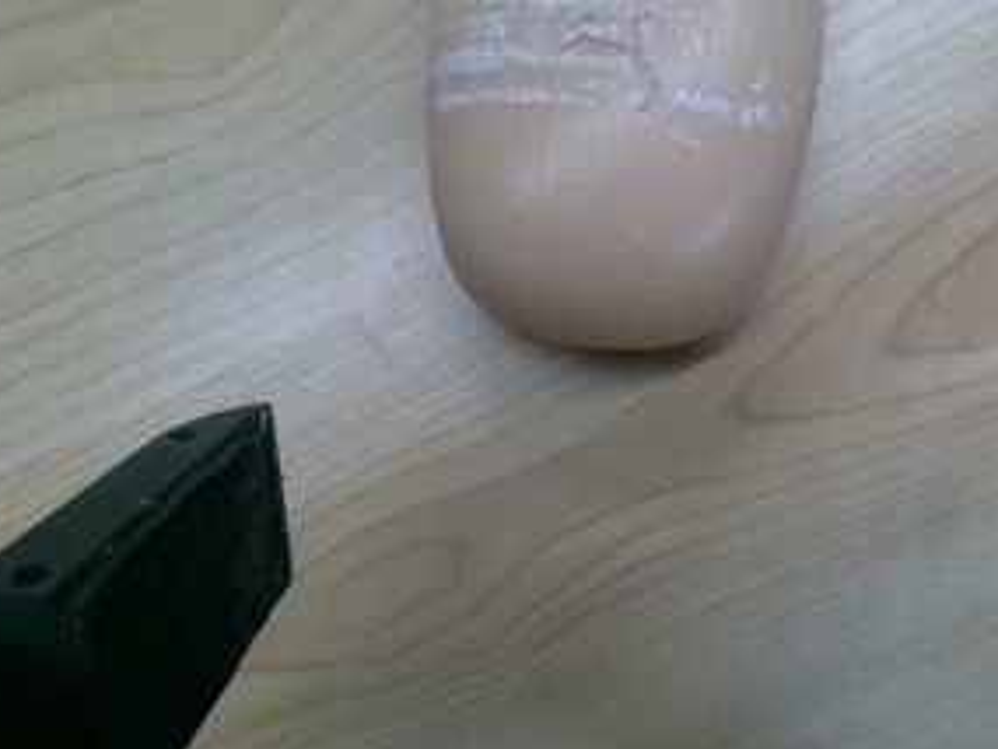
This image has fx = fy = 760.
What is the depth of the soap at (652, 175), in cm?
10.9
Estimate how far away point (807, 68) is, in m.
0.107
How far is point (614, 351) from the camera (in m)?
0.131
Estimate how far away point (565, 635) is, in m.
0.133
